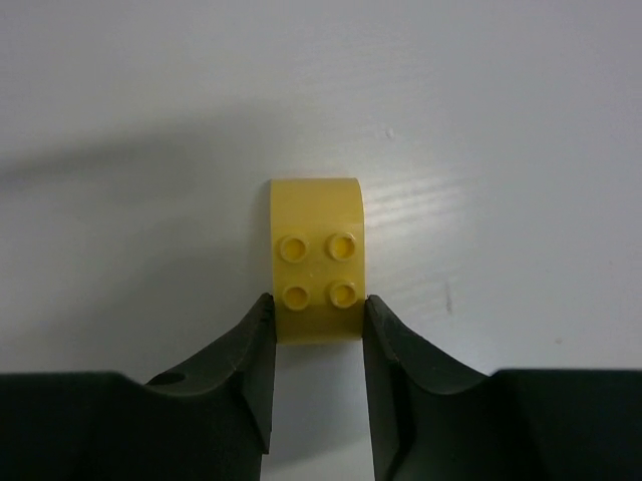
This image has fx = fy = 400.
does point <330, 60> sit closer to the lens than point <201, 397> does No
How far is point <88, 122> to point <330, 60>? Roughly is fine. Reply in plain English. About 0.09 meters.
What distance separates point <493, 328> from the camera? Roughly is fine. Reply in plain English. Point <493, 328> sits about 0.17 meters away.
Determine whether point <167, 98> is positioned farther from the camera than point <563, 62>. No
